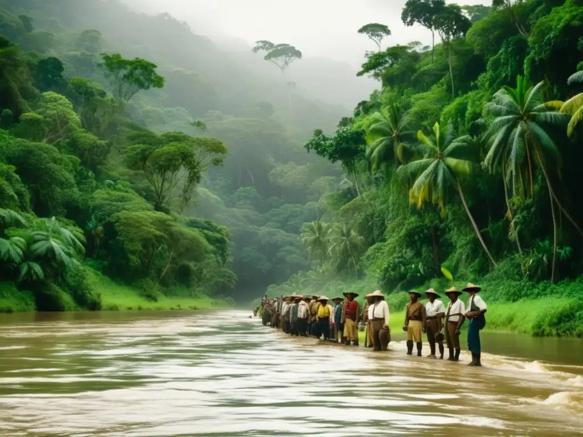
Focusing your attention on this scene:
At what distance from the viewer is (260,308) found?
5597 centimetres

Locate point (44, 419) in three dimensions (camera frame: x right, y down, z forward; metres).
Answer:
(-2.61, 2.13, 8.19)

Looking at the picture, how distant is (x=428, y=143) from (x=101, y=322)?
20.0 m

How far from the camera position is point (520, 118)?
116 ft

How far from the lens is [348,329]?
23.5 metres

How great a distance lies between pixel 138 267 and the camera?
73.8 metres

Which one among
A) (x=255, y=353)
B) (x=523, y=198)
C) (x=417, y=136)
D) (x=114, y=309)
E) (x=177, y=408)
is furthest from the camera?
(x=114, y=309)

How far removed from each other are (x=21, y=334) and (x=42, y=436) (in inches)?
748

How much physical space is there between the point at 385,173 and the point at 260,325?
1813cm

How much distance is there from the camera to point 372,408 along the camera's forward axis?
941 cm

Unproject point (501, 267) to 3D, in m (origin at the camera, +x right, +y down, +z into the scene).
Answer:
(11.13, 2.61, 41.12)

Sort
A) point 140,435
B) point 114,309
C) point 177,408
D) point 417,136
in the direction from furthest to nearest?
point 114,309
point 417,136
point 177,408
point 140,435

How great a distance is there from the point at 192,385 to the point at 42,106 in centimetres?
6404

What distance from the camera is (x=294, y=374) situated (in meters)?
13.9

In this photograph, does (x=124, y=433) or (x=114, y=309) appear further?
(x=114, y=309)

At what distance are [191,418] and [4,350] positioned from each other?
11.4 m

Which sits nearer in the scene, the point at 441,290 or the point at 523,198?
the point at 523,198

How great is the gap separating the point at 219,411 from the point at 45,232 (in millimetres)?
45123

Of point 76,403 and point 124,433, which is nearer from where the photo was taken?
point 124,433

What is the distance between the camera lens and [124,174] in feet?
256

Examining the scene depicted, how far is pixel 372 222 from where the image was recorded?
67.9 m

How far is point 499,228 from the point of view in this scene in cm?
4319

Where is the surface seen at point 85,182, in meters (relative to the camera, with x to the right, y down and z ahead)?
(-19.07, -3.34, 71.62)
